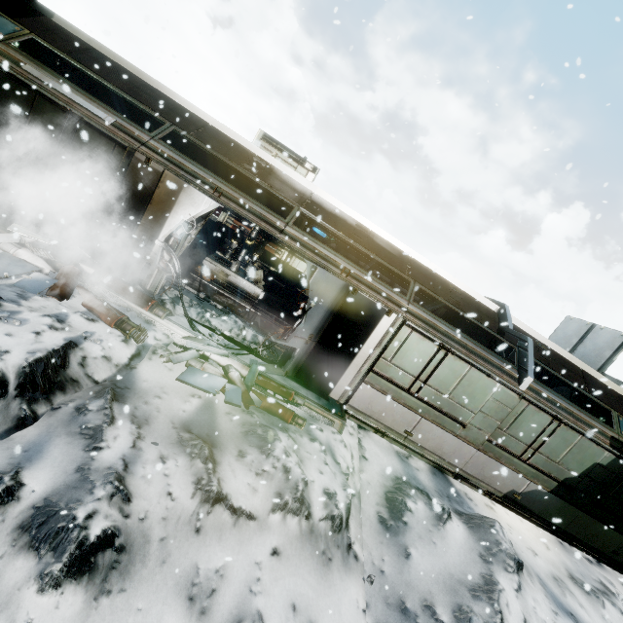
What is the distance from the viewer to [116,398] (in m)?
4.54

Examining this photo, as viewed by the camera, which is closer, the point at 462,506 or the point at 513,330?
the point at 462,506

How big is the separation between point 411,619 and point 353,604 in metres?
0.92

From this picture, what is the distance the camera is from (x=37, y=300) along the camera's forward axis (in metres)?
5.25

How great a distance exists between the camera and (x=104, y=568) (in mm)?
3115

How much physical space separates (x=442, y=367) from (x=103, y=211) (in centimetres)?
870

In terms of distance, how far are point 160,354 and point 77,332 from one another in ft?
4.55

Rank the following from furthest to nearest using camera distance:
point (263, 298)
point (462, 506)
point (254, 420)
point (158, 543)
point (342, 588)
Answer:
point (263, 298), point (462, 506), point (254, 420), point (342, 588), point (158, 543)

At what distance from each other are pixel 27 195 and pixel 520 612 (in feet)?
40.5

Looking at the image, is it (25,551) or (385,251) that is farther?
(385,251)

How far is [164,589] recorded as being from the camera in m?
3.32

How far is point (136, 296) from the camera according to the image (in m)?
6.66

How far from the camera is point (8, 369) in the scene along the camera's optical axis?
147 inches

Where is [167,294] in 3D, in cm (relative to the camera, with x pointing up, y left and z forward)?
(43, 366, 795)

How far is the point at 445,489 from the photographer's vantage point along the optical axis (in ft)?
25.0

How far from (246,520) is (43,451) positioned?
257 cm

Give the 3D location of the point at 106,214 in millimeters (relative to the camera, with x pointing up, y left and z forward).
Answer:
(2222, 4700, 7145)

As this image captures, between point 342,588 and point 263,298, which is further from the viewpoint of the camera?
point 263,298

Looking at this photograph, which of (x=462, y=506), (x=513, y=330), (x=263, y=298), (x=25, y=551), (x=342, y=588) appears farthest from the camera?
(x=263, y=298)

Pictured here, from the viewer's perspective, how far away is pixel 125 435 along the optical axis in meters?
4.04

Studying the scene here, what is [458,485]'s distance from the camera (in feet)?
26.9

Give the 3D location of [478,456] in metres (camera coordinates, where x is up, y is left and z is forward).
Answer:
(-3.80, -4.39, 8.19)

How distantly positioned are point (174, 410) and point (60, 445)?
160cm
